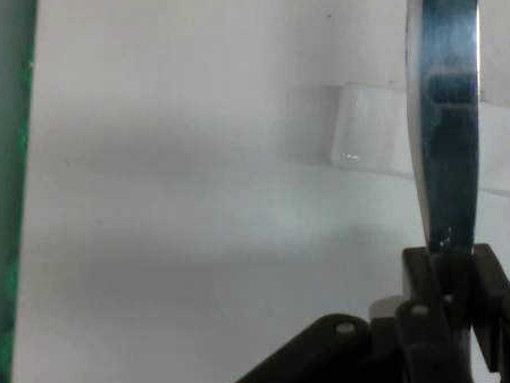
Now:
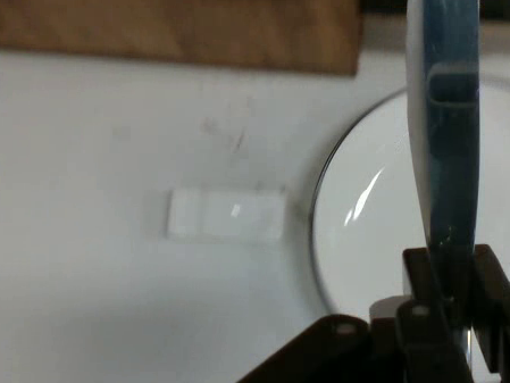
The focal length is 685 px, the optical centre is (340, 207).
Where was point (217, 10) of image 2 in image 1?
out of view
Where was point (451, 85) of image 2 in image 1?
moved
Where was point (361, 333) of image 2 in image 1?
on the gripper
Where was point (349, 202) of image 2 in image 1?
out of view
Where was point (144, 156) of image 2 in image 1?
[295, 24]
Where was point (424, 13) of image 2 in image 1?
moved
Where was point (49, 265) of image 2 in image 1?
[132, 185]
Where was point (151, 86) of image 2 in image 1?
out of view
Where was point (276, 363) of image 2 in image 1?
on the gripper
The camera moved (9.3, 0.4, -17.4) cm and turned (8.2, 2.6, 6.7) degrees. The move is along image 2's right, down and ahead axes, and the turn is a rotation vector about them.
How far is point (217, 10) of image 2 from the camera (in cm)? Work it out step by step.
In image 1: out of view, so can't triangulate
Estimated depth ≈ 36.0 cm
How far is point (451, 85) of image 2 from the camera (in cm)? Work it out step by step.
In image 1: it moved, so can't triangulate
Estimated depth ≈ 16.6 cm
